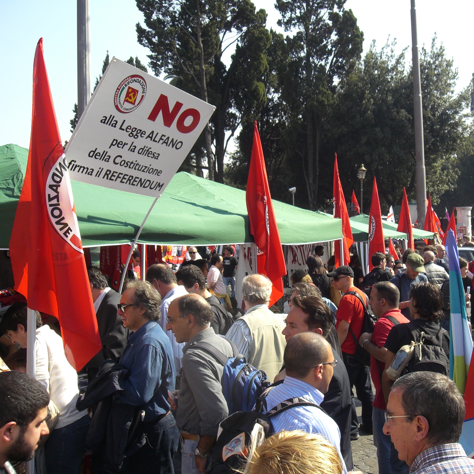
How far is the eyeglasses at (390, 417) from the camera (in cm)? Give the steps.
Opposite edges: (385, 413), (412, 417)
Real size ~ 7.3 cm
Size in the image = sqrt((412 - 385)**2 + (417 - 413)**2) = 27 px
Focal length ~ 690 px
Distance from the camera = focal length * real size / size in the image = 690 * 7.3 / 27 = 186.6 cm
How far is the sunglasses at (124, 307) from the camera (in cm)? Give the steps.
Opposite edges: (117, 304), (134, 304)
Real size ~ 8.8 cm
Size in the image = 134 - 117 = 17 px
Distance from the camera = focal length * real size / size in the image = 690 * 8.8 / 17 = 357.2 cm
